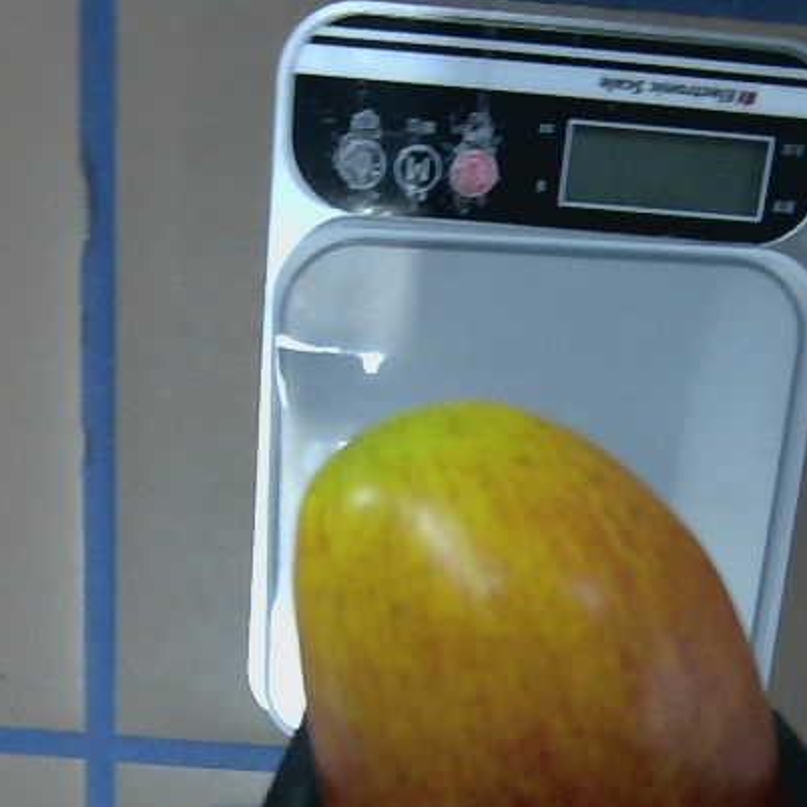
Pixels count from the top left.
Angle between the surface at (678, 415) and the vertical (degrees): 85
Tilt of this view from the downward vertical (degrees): 14
